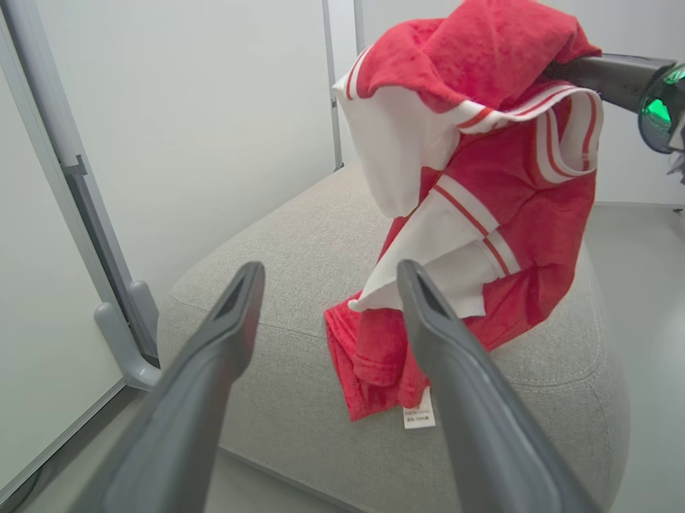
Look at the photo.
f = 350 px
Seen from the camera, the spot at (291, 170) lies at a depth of 1195mm.
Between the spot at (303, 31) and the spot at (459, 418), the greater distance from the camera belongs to the spot at (303, 31).
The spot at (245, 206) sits 993mm from the camera.
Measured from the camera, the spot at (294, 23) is 1090mm away.
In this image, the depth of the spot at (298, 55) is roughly 1137mm.
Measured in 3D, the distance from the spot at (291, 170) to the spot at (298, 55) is 384mm.
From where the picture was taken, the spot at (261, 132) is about 1010mm away.
